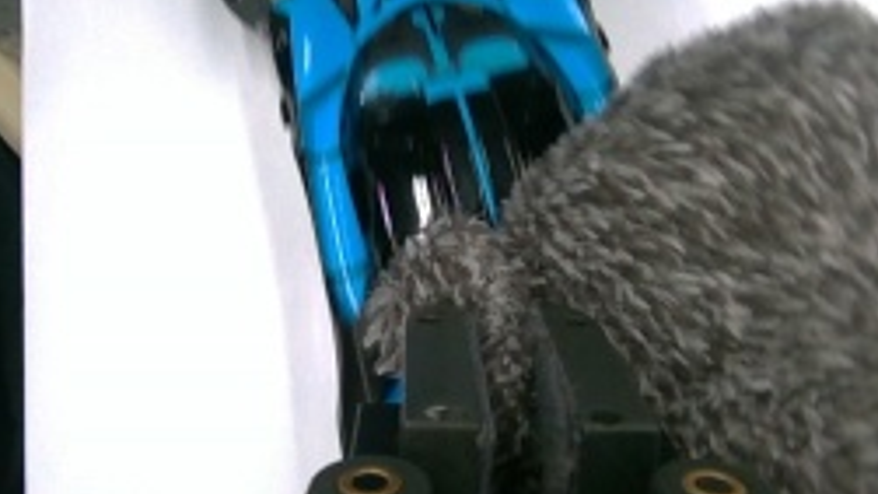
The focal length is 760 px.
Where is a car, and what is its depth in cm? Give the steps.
Location: (439, 36)
Opposite edges: (294, 147), (606, 64)
Size in the image = √((606 - 294)² + (147 - 64)²) = 323 px
Real size ≈ 6.4 cm
Distance = focal length · real size / size in the image = 760 · 6.4 / 323 = 15.1 cm
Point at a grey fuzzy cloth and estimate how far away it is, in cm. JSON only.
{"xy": [848, 239], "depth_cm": 9.7}
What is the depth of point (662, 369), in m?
0.095
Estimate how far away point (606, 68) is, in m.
0.151
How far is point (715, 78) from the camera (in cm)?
11.0
